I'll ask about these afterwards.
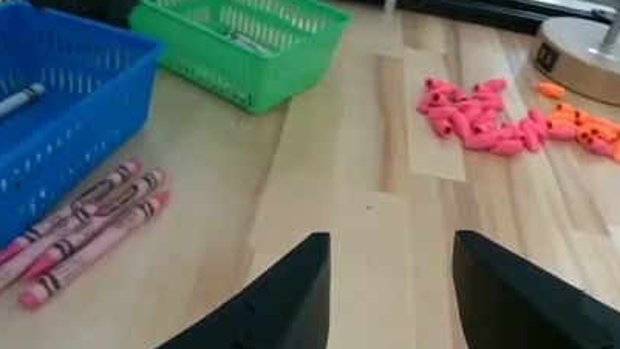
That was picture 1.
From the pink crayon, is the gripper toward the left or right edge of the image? right
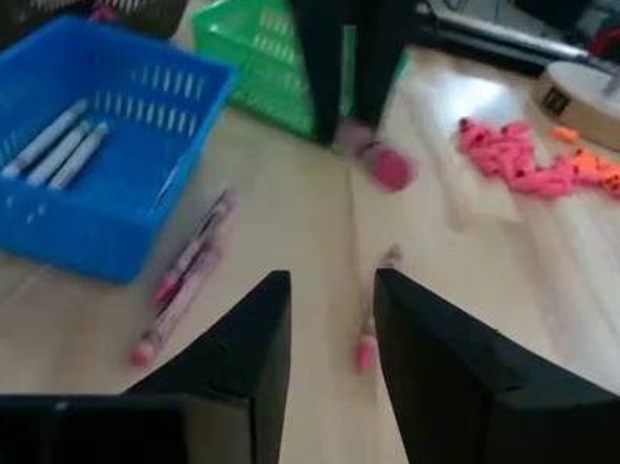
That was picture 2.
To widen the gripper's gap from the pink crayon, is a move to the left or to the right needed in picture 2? right
